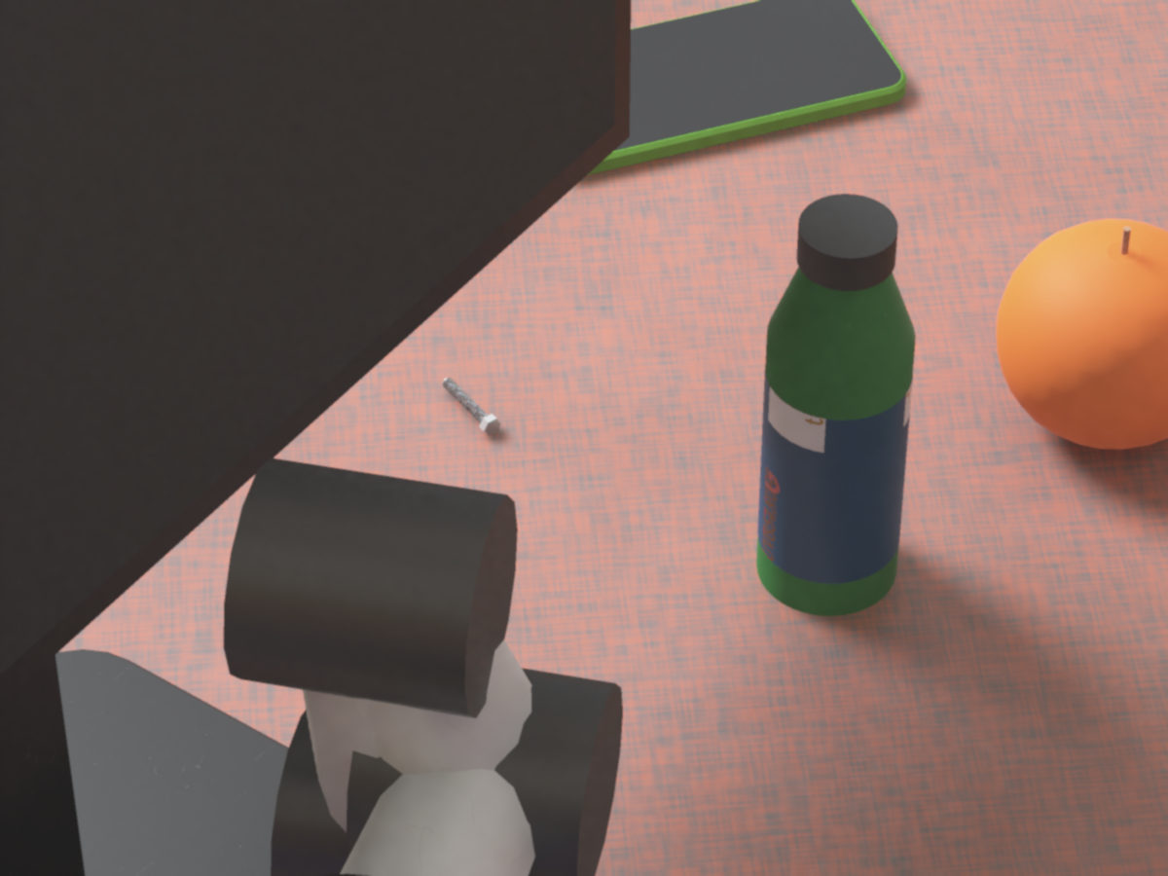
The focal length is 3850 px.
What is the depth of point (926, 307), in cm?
134.8
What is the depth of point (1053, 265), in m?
1.263
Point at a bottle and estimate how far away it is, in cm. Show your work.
Location: (836, 415)
Edges: (763, 399), (909, 410)
Size in the image = √((909 − 763)² + (410 − 399)²) = 146 px
Physical size ≈ 4.5 cm
Distance from the camera = focal length × physical size / size in the image = 3850 × 4.5 / 146 = 118.7 cm
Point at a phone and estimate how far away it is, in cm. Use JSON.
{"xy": [750, 75], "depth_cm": 143.0}
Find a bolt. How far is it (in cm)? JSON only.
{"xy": [472, 407], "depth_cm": 130.4}
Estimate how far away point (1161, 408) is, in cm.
125.7
